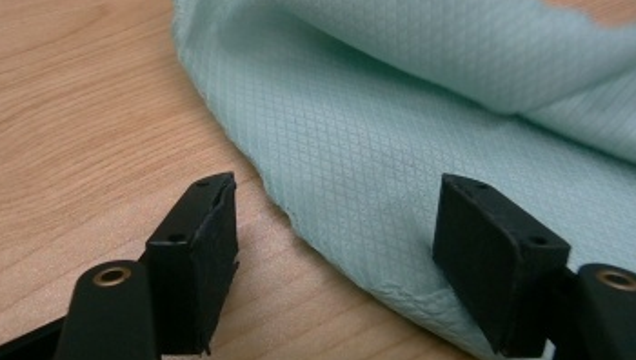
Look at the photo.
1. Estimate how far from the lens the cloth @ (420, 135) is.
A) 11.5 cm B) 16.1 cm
A
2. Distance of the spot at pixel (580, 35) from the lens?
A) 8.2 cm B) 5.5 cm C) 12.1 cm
C
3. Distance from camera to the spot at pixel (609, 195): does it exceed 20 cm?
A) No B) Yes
A
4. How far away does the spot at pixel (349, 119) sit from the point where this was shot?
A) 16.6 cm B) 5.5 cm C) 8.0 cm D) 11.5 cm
D
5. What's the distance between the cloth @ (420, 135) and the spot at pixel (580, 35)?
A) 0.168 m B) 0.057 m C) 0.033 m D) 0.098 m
B
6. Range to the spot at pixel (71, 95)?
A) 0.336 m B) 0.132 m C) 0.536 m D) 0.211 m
B
